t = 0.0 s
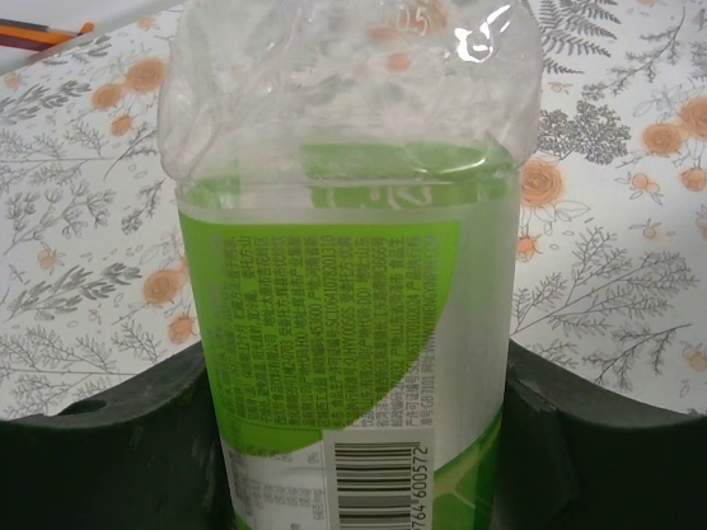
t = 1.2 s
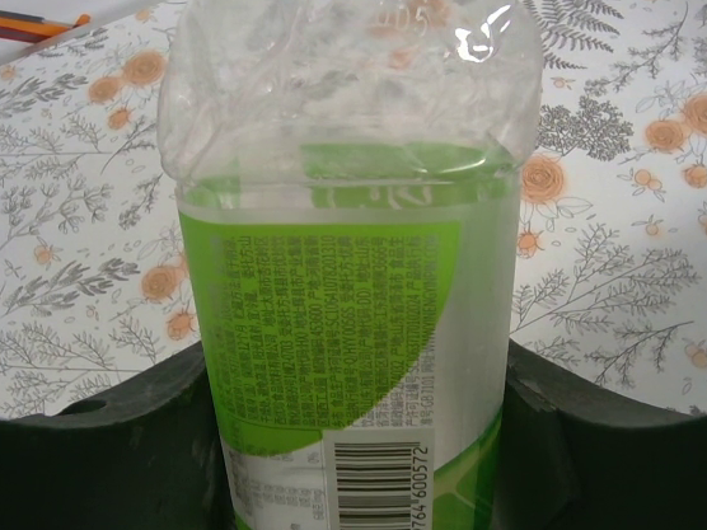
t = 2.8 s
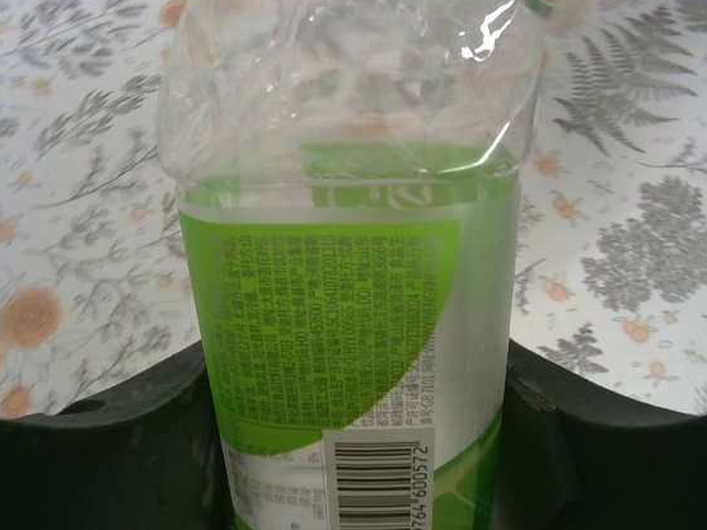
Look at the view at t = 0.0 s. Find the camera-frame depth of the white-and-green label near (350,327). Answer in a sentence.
Seen from the camera, the white-and-green label near (350,327) lies at a depth of 68 mm.
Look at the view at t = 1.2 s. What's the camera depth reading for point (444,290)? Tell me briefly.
Point (444,290) appears at a camera distance of 66 mm.
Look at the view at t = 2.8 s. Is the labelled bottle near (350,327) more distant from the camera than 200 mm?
no
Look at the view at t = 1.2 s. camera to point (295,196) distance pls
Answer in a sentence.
As far as I can tell, point (295,196) is 63 mm from the camera.
